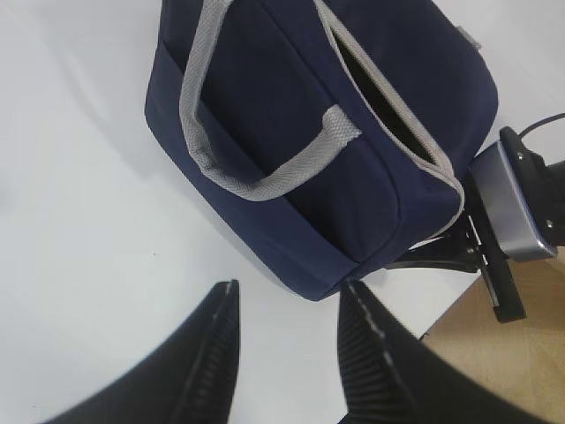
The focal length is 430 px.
Q1. Tell which is farther away: the spot at (425, 101) or the spot at (556, 87).
A: the spot at (556, 87)
B: the spot at (425, 101)
A1. A

Q2. The spot at (389, 148) is it farther from camera than the spot at (3, 225)?
A: No
B: Yes
A2. A

Q3. Quick one: depth of the spot at (267, 19)?
A: 7.7 in
B: 4.6 in
A3. A

Q4. i need the depth for the spot at (79, 176)
A: 15.8 in
B: 8.3 in
A4. A

